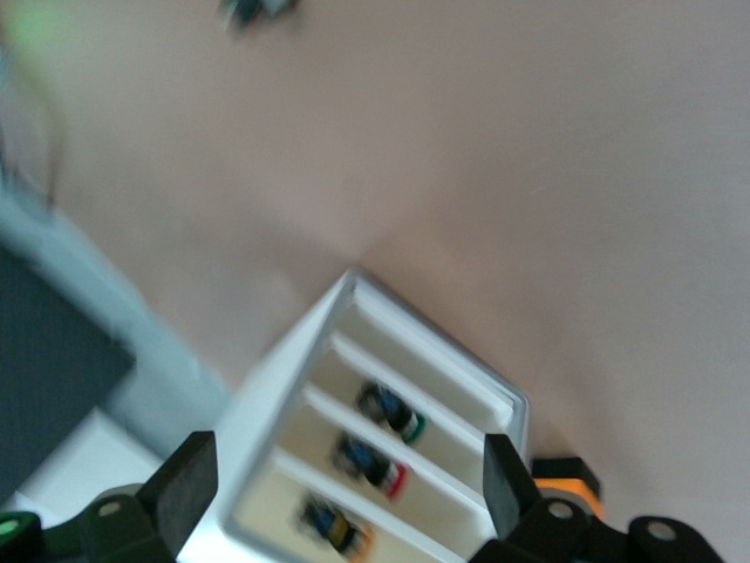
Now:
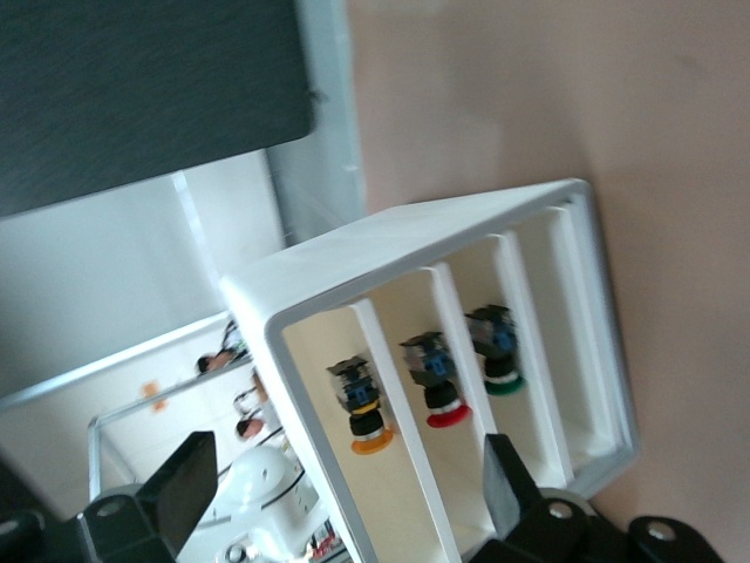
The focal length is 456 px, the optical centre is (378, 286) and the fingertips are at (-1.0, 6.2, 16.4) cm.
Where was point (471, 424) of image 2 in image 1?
[416, 474]
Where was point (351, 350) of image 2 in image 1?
[294, 492]
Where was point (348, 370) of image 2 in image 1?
[306, 509]
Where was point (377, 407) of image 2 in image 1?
[345, 518]
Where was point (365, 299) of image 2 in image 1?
[275, 448]
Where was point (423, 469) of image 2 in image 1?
[414, 536]
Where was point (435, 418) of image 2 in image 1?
[390, 491]
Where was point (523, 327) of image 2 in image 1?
[393, 382]
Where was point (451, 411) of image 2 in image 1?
[395, 476]
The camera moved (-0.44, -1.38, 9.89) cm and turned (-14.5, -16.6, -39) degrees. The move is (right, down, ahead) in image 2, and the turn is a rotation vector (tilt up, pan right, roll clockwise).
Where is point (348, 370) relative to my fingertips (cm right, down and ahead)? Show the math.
Match in image 1: (306, 509)
Lens distortion: small
Corrected for the turn = (306, 509) rotated by (14.5, 16.6, 39) degrees = (355, 339)
Disparity in y = 339 - 370 = -31 px
Pixels from centre = 339 - 286 = 53 px
Depth = (focal length × move down - pixels from centre × move ahead) / disparity = (456 × (-1.38) - 53 × 9.89) / (-31) = (-629.28 - 524.17) / (-31) = -1153.45 / (-31) = 37.2 cm
Right of the camera = (x - centre x) × depth / focal length = (348 - 378) × 37.2 / 456 = -2.4 cm
Down from the camera = (y - centre y) × depth / focal length = (370 - 286) × 37.2 / 456 = 6.9 cm
From the fingertips = (right, down, depth) - fingertips = (-2.4, 6.9, 37.2) - (-1.0, 6.2, 16.4) = (-1.4, 0.7, 20.8) cm
Would closing now pinch that exact spot? no
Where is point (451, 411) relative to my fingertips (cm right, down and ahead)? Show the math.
Match in image 1: (395, 476)
Lens distortion: small
Corrected for the turn = (395, 476) rotated by (14.5, 16.6, 39) degrees = (434, 373)
Disparity in y = 373 - 411 = -38 px
Pixels from centre = 373 - 286 = 87 px
Depth = (focal length × move down - pixels from centre × move ahead) / disparity = (456 × (-1.38) - 87 × 9.89) / (-38) = (-629.28 - 860.43) / (-38) = -1489.71 / (-38) = 39.2 cm
Right of the camera = (x - centre x) × depth / focal length = (451 - 378) × 39.2 / 456 = 6.3 cm
Down from the camera = (y - centre y) × depth / focal length = (411 - 286) × 39.2 / 456 = 10.7 cm
From the fingertips = (right, down, depth) - fingertips = (6.3, 10.7, 39.2) - (-1.0, 6.2, 16.4) = (7.3, 4.5, 22.8) cm
Would closing now pinch that exact spot? no
